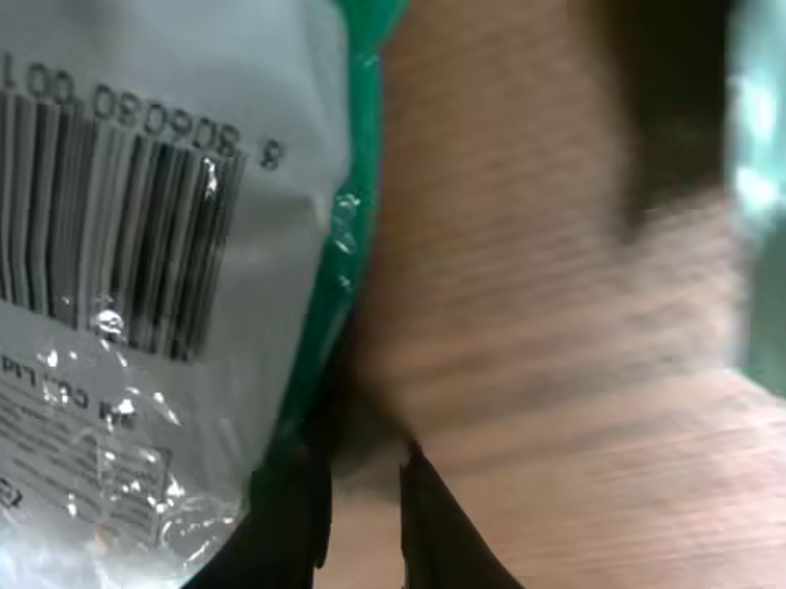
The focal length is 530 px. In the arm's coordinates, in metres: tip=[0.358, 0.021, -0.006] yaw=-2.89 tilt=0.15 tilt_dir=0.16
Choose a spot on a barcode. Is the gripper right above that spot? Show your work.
Barcode: pixel (89, 206)
Where the gripper would land: (353, 476)
Offset right in the image ≈ -0.033 m
Offset up in the image ≈ 0.053 m
Image right, in the arm's axes = (cos(yaw), sin(yaw)) = (cos(-2.89), sin(-2.89)) = (-0.969, -0.249)
Image up, in the arm's axes = (-sin(yaw), cos(yaw)) = (0.249, -0.969)
Move = offset right × image right + offset up × image up = -0.033 × (-0.969, -0.249) + 0.053 × (0.249, -0.969) = (0.045, -0.043) m
Target = tip + move = (0.358, 0.021) + (0.045, -0.043) = (0.403, -0.022) m
Length of the move = √(0.045² + (-0.043)²) = 0.062 m
Lined up (within 0.02 m)? 0.062 ≥ 0.02, so no
